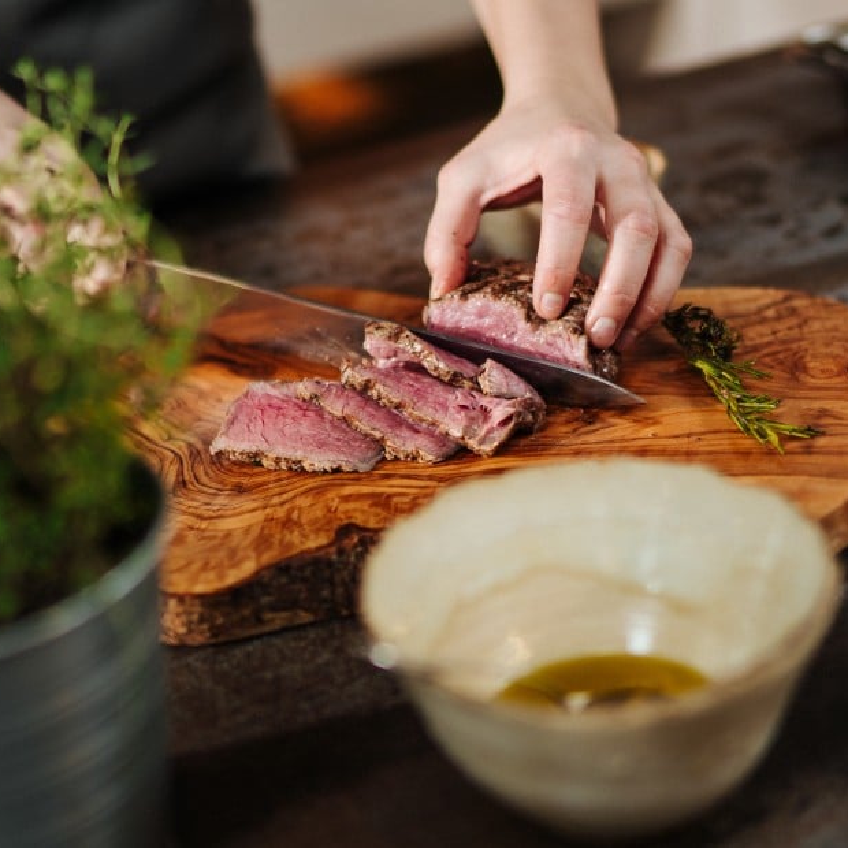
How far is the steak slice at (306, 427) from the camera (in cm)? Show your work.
Endpoints: (225, 418), (382, 455)
Real size ≈ 6.6 cm
Apparent size = √((382 − 225)² + (455 − 418)²) = 161 px
Focal length ≈ 2190 px
Distance = focal length × real size ÷ apparent size = 2190 × 6.6 ÷ 161 = 89.8 cm
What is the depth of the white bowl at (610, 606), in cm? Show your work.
Endpoints: (360, 603), (840, 603)
Real size ≈ 15.9 cm
Apparent size = 840 − 360 = 480 px
Distance = focal length × real size ÷ apparent size = 2190 × 15.9 ÷ 480 = 72.5 cm
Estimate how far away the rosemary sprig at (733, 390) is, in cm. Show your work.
Endpoints: (668, 312), (784, 450)
Real size ≈ 7.4 cm
Apparent size = √((784 − 668)² + (450 − 312)²) = 180 px
Distance = focal length × real size ÷ apparent size = 2190 × 7.4 ÷ 180 = 90.0 cm
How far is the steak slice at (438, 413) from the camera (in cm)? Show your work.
Endpoints: (341, 369), (531, 425)
Real size ≈ 8.2 cm
Apparent size = √((531 − 341)² + (425 − 369)²) = 198 px
Distance = focal length × real size ÷ apparent size = 2190 × 8.2 ÷ 198 = 90.7 cm
